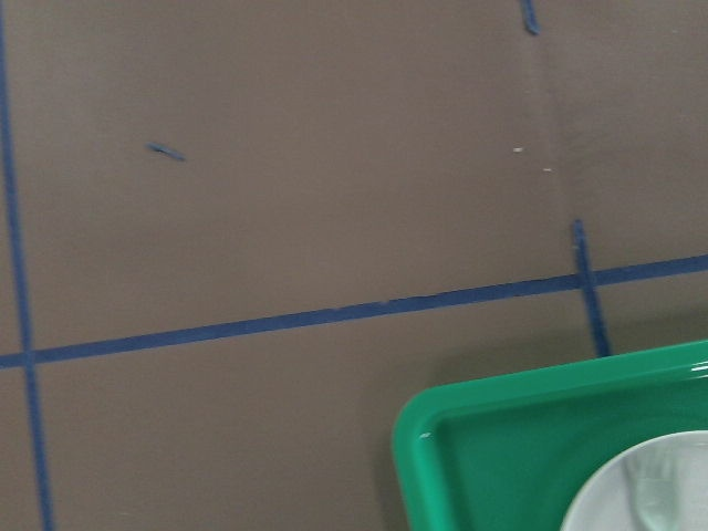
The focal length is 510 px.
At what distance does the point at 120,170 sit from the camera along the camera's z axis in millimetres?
387

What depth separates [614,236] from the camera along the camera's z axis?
0.338 meters

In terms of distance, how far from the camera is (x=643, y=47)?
347 mm

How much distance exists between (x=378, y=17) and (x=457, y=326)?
23.0cm

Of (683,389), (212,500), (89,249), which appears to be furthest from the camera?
(89,249)

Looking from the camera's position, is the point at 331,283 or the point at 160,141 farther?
the point at 160,141

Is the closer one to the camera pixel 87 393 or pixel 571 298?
pixel 571 298

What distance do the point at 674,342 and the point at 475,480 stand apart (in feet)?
0.507

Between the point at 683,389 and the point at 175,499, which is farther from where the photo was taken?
the point at 175,499

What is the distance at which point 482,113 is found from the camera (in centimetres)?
35.6

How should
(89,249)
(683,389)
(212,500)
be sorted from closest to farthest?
(683,389) < (212,500) < (89,249)

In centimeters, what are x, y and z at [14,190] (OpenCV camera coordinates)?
(-26.3, -6.0, 39.7)

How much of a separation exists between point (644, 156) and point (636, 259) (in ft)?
0.227

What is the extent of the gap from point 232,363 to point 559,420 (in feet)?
0.725

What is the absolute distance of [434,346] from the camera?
13.60 inches

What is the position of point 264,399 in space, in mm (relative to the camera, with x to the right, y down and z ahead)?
(-62, 92, 357)

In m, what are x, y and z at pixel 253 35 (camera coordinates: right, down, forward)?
(-0.075, -0.174, 0.384)

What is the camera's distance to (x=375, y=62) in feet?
1.212

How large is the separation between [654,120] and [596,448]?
0.717 ft

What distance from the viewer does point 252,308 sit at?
36.4 cm

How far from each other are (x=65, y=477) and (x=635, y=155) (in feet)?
1.499

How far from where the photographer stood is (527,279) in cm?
34.2

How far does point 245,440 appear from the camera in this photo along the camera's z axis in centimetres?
35.6
